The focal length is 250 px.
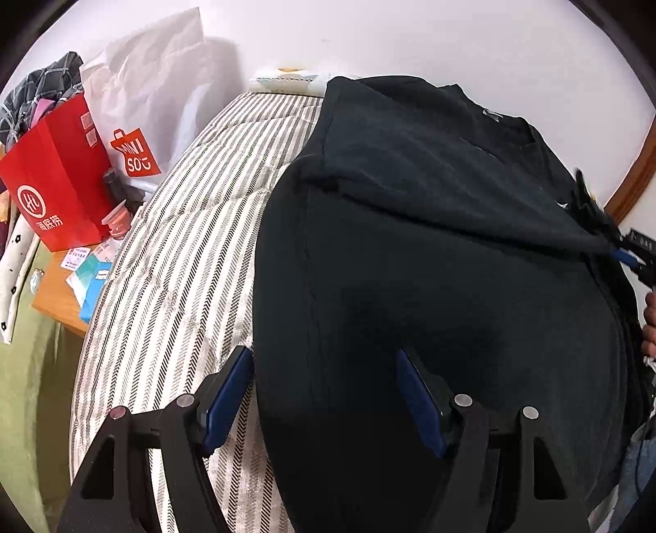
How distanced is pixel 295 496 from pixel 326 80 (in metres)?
0.43

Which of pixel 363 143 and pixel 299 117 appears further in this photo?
pixel 299 117

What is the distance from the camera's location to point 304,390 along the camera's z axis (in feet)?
0.35

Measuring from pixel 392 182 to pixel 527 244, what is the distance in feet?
0.45

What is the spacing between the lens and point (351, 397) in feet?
0.35

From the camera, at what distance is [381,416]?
4.10 inches

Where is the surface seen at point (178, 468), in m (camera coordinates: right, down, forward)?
(-0.037, 0.046, 0.042)

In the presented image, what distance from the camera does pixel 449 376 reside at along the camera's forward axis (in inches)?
4.62

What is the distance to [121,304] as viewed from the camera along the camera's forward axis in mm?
120

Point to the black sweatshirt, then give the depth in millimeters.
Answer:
(431,287), 138 millimeters

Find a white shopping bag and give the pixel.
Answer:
[151, 98]

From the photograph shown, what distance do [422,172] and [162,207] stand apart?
0.21 metres

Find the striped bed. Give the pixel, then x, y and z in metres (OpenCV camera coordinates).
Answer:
[176,262], at (-0.095, -0.015, 0.141)

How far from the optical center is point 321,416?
0.10 m

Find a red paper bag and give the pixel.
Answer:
(53, 184)

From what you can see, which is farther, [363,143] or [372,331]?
[363,143]

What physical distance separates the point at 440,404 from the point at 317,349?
2.44 inches

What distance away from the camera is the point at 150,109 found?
0.22 m

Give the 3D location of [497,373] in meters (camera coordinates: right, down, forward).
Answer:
(0.103, 0.053, 0.119)

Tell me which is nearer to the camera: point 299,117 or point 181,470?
point 181,470

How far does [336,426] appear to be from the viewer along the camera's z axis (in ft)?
0.33
